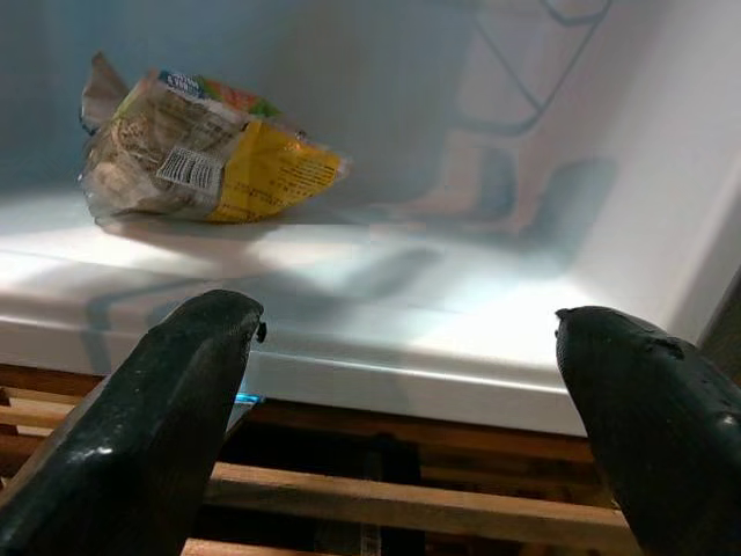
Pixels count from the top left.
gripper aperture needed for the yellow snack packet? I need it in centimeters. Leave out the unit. 7.1
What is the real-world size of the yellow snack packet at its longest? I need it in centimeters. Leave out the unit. 10.8
